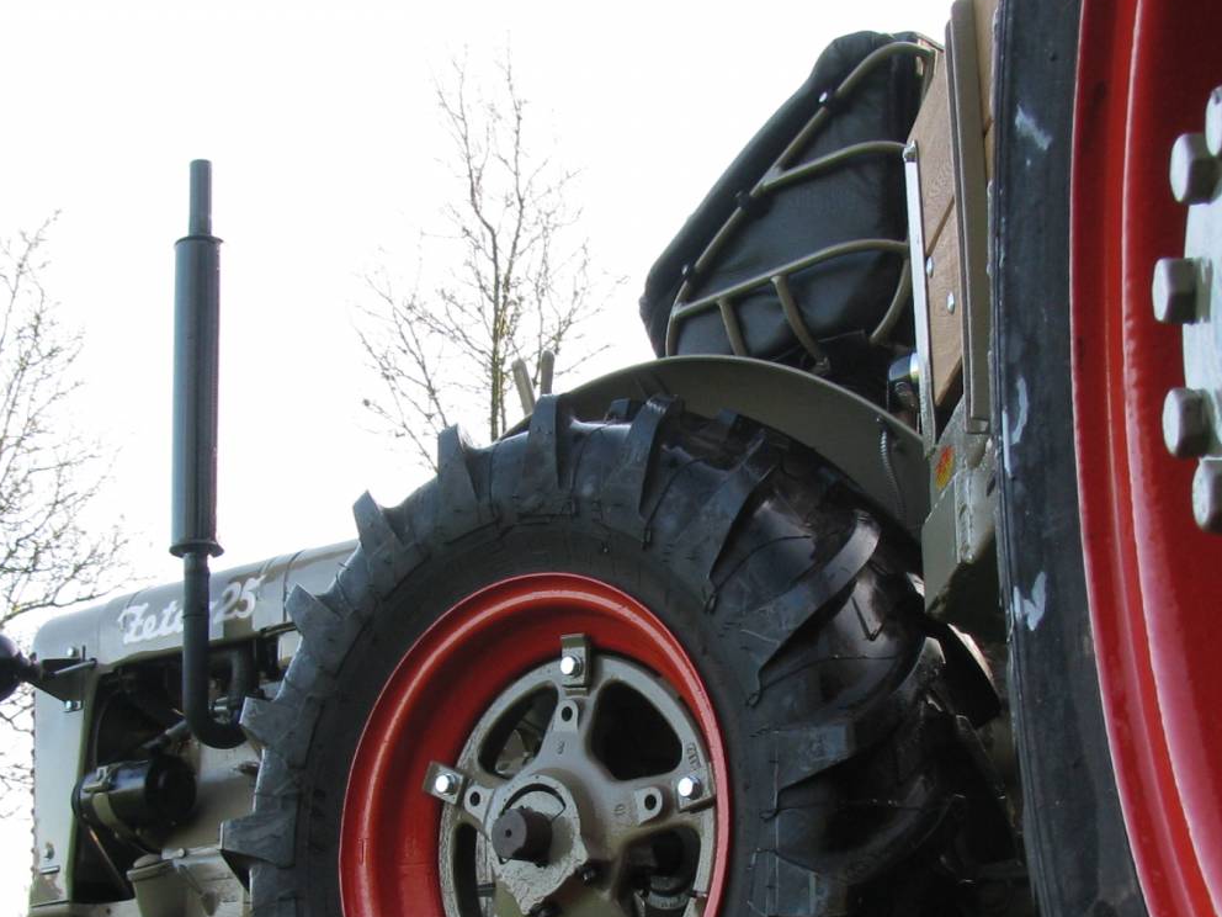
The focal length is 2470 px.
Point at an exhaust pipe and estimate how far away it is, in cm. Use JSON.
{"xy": [197, 450], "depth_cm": 443.6}
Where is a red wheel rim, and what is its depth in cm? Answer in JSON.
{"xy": [410, 836], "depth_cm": 375.4}
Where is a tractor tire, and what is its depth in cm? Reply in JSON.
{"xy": [630, 772], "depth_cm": 371.3}
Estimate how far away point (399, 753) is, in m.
3.751
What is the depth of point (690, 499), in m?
3.370
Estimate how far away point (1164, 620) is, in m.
2.137
